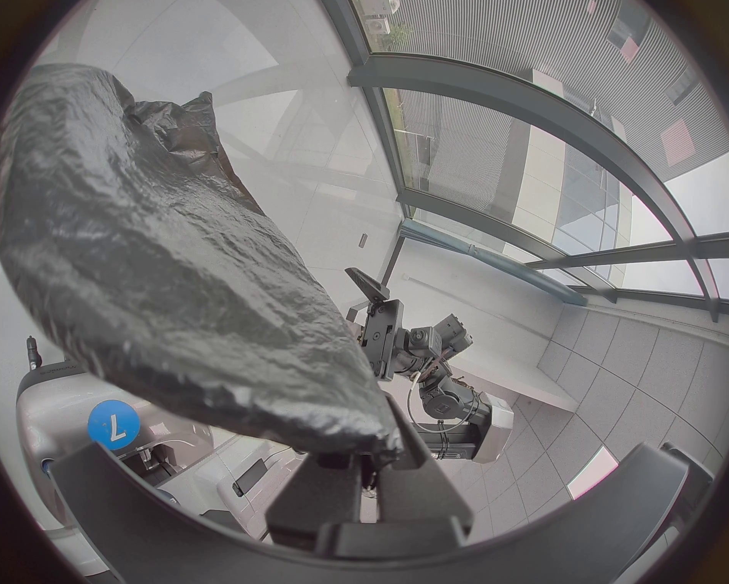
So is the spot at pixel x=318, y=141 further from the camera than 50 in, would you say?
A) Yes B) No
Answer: B)
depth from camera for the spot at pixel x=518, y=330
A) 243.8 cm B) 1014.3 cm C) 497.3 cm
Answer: A)
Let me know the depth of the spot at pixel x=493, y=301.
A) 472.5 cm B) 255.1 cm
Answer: B)
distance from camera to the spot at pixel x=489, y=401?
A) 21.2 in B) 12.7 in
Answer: B)
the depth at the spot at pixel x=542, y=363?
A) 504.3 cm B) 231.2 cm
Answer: B)
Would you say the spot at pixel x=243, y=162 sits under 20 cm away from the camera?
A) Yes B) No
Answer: B)
